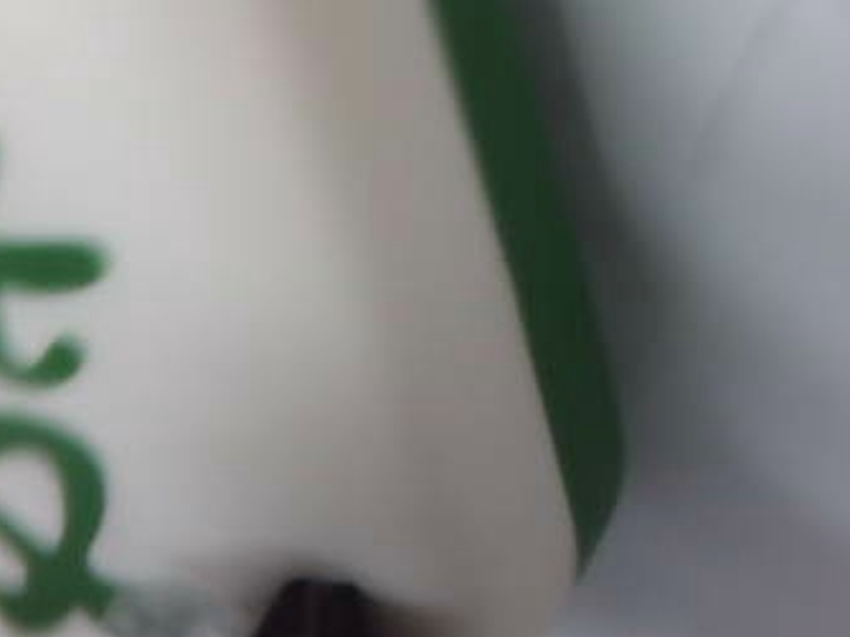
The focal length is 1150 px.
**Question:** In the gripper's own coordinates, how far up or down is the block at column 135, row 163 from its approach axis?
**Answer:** 33 mm up.

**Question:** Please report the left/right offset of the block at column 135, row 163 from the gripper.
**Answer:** 15 mm left.

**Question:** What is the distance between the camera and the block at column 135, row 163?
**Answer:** Approximately 93 mm.

